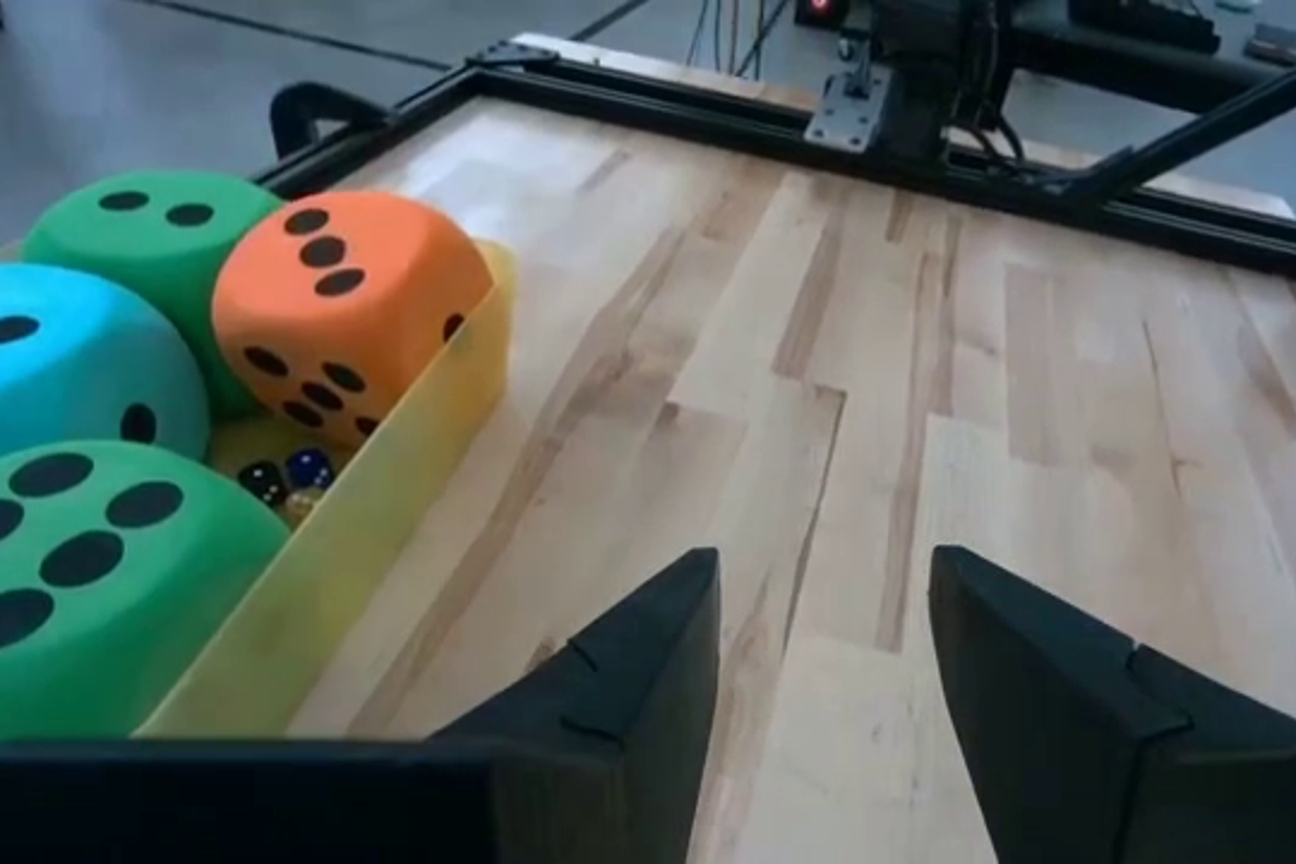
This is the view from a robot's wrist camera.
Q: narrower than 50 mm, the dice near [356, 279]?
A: nope
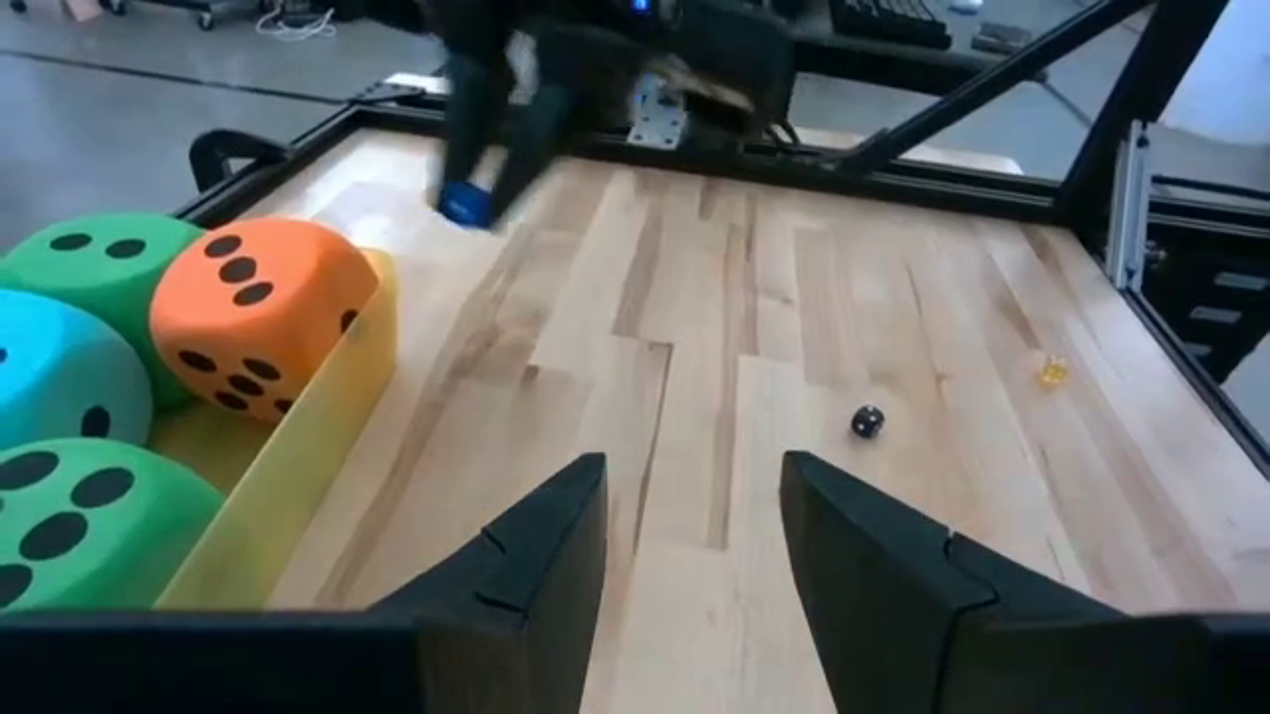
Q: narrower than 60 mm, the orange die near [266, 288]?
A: nope
